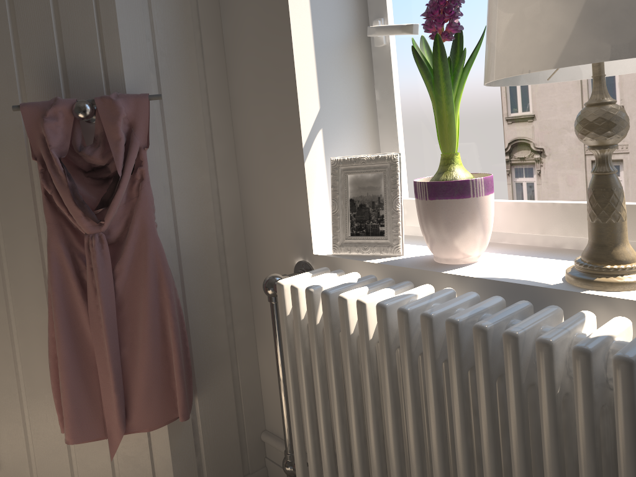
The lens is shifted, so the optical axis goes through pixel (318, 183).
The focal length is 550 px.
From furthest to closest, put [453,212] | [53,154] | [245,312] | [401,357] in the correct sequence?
[245,312] > [53,154] > [453,212] > [401,357]

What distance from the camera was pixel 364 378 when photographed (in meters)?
0.97

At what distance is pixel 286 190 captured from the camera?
4.43ft

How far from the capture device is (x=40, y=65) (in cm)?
131

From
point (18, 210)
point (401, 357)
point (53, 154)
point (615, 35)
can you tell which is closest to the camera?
point (615, 35)

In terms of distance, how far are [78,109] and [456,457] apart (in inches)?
41.2

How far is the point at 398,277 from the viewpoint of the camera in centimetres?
110

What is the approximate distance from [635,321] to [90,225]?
1101 millimetres

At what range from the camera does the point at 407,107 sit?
1.36 metres

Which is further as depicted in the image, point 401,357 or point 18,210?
point 18,210

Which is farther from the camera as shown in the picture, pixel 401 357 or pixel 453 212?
pixel 453 212

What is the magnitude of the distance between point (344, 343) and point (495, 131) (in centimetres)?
55

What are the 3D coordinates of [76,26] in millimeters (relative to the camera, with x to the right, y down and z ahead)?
(-572, -372, 1300)

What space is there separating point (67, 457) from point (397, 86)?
4.13 feet

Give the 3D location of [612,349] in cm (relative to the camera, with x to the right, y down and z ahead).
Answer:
(37, 21, 69)

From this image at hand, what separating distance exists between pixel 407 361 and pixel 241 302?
0.72 metres

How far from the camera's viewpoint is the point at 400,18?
4.38 feet

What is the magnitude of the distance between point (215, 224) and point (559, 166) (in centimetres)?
86

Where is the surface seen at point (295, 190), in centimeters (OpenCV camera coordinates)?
(-5, 2, 132)

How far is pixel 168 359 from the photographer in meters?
1.34

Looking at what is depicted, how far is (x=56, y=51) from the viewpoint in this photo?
1.31 m

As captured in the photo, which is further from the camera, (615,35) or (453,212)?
(453,212)

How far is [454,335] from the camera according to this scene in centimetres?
81
